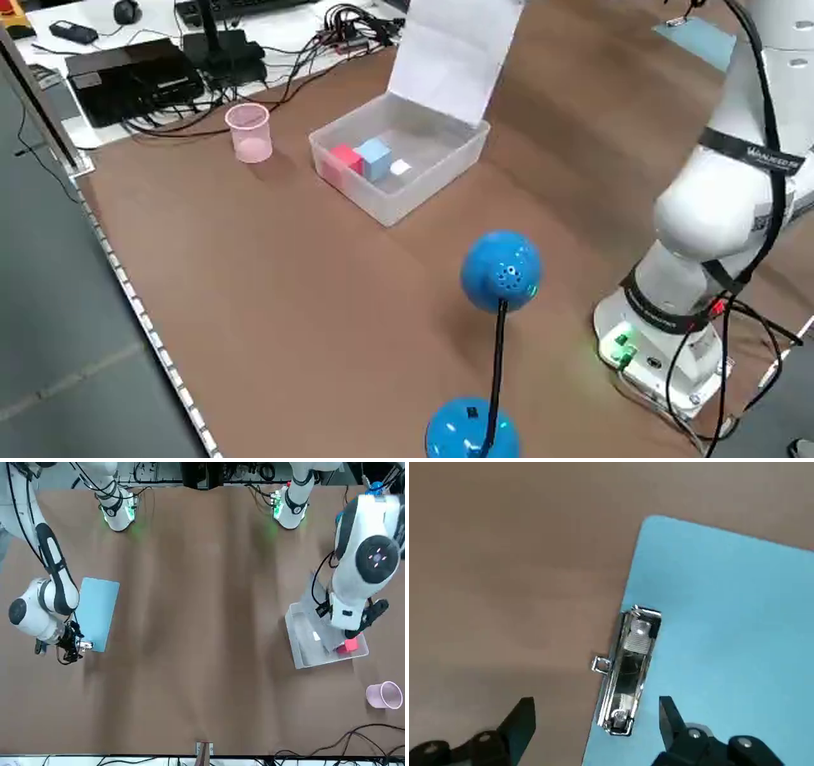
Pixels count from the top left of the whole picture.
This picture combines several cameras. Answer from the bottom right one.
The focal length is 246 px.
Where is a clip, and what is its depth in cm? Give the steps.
Position in the image: (631, 672)
Edge pixels: (603, 728), (636, 605)
Size in pixels = √((636 − 603)² + (728 − 605)²) = 127 px
Real size ≈ 9.5 cm
Distance from the camera = focal length × real size / size in pixels = 246 × 9.5 / 127 = 18.4 cm
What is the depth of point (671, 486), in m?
0.15
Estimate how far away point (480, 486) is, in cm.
15.9
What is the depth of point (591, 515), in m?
0.16
